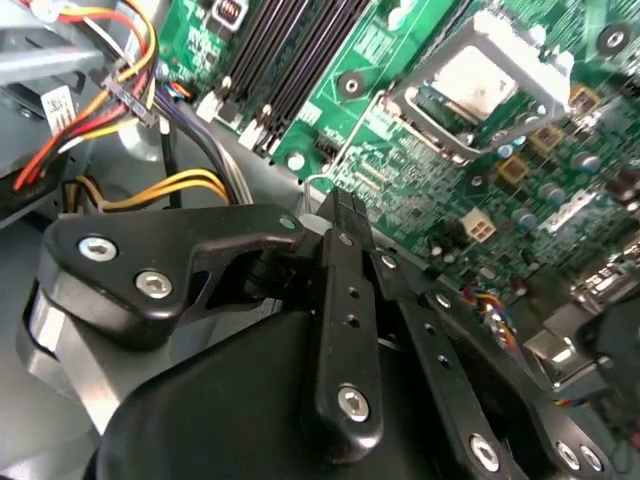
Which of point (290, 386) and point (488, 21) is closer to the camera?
point (290, 386)

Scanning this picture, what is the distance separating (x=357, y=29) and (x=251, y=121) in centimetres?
5.9

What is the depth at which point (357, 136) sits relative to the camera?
0.608 feet

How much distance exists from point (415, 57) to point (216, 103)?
0.086 metres

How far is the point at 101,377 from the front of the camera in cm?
6.5

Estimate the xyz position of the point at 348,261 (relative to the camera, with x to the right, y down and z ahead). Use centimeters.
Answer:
(0.8, 0.7, 11.2)

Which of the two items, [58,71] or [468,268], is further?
[468,268]

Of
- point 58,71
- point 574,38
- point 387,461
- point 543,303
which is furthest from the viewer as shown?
point 543,303

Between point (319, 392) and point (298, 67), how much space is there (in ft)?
0.466

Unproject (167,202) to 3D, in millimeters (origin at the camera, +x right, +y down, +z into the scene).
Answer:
(-85, -20, 221)

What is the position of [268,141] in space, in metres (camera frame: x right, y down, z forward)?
(-0.023, -0.043, 0.179)

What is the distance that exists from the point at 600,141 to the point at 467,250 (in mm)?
78

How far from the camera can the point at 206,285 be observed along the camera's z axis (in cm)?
9.8

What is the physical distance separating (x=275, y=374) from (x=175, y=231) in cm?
3.9

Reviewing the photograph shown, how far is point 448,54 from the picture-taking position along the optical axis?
16.0 cm

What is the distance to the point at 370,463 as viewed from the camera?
63mm

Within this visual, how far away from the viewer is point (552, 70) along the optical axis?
0.522 ft

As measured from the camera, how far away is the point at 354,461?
6.0 cm

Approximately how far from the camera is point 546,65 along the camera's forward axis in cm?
15.9

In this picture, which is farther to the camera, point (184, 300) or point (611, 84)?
point (611, 84)

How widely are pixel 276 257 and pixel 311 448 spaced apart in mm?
59

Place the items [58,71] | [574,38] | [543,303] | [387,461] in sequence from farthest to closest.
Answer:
[543,303], [574,38], [58,71], [387,461]

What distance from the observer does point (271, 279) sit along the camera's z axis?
11.3cm
